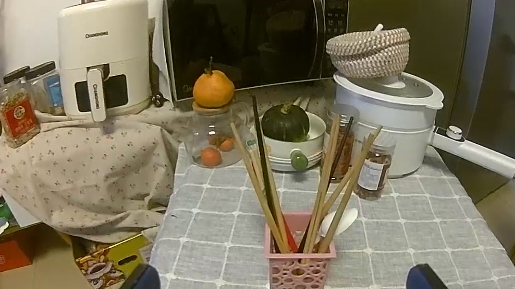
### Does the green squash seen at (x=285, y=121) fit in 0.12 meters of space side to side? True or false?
true

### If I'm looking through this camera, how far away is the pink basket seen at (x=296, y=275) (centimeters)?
33.0 centimeters

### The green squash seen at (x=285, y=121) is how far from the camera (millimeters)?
576 millimeters

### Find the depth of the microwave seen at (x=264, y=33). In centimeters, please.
59.9 centimeters

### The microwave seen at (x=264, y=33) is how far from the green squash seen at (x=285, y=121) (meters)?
0.221 meters

